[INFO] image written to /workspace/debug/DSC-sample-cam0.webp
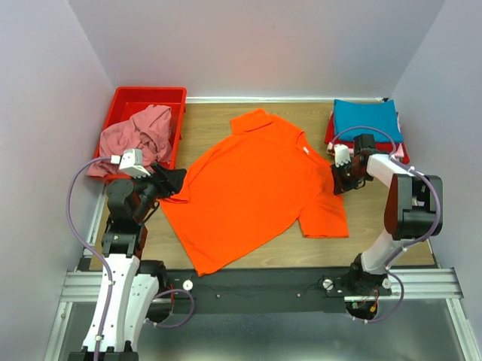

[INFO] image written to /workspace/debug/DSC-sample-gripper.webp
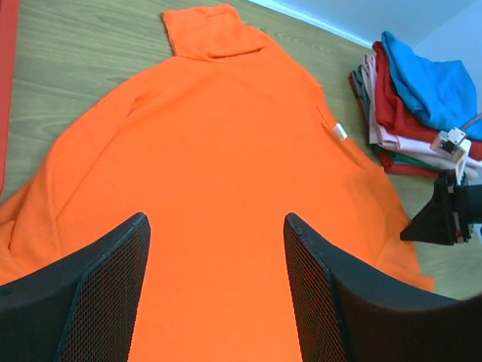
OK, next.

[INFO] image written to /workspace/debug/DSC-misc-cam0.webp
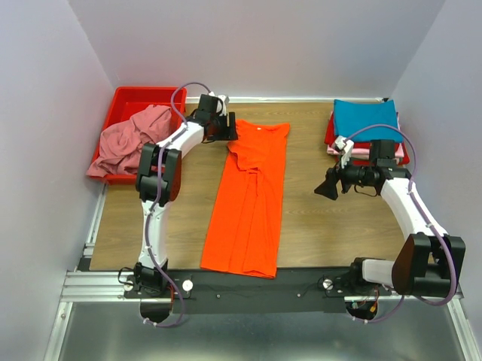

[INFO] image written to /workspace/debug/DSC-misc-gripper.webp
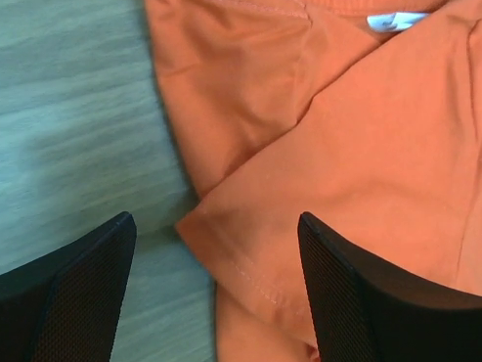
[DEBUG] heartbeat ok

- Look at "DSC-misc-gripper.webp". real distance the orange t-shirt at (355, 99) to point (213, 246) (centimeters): 9.9
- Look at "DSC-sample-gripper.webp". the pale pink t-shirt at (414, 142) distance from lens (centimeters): 65.6
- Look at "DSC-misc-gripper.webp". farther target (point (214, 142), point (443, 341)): point (214, 142)
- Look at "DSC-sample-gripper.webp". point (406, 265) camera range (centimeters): 61.3
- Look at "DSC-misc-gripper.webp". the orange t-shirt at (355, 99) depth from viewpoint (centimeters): 18.8
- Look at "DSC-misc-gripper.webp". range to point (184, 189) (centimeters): 18.0
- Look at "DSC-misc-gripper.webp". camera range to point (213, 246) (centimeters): 17.2
